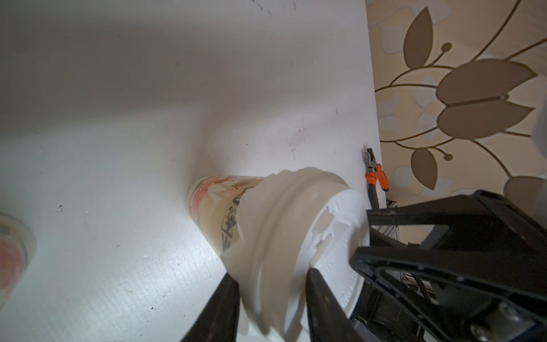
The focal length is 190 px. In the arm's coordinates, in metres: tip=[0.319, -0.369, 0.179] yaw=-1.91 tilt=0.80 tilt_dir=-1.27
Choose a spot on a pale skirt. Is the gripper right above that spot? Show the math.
Pale skirt: at (237, 267)
Spot straight below the gripper: (272, 278)
Offset right in the image ≈ -0.017 m
Offset up in the image ≈ 0.009 m
Image right, in the arm's axes = (cos(yaw), sin(yaw)) = (cos(-1.91), sin(-1.91)) = (-0.333, -0.943)
Image up, in the arm's axes = (-sin(yaw), cos(yaw)) = (0.943, -0.333)
Move = offset right · image right + offset up · image up = -0.017 · (-0.333, -0.943) + 0.009 · (0.943, -0.333) = (0.014, 0.013) m
Goal = tip + move = (0.319, -0.369) + (0.014, 0.013) = (0.333, -0.356) m
Length of the move = √(0.014² + 0.013²) = 0.019 m
Lined up (within 0.02 m)? 0.019 < 0.02, so yes
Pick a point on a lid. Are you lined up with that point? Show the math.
Lid: at (295, 225)
Spot straight below the gripper: (272, 278)
Offset right in the image ≈ 0.001 m
Offset up in the image ≈ 0.028 m
Image right, in the arm's axes = (cos(yaw), sin(yaw)) = (cos(-1.91), sin(-1.91)) = (-0.333, -0.943)
Image up, in the arm's axes = (-sin(yaw), cos(yaw)) = (0.943, -0.333)
Move = offset right · image right + offset up · image up = 0.001 · (-0.333, -0.943) + 0.028 · (0.943, -0.333) = (0.026, -0.010) m
Goal = tip + move = (0.319, -0.369) + (0.026, -0.010) = (0.345, -0.379) m
Length of the move = √(0.026² + (-0.010)²) = 0.028 m
Lined up (within 0.02 m)? 0.028 ≥ 0.02, so no
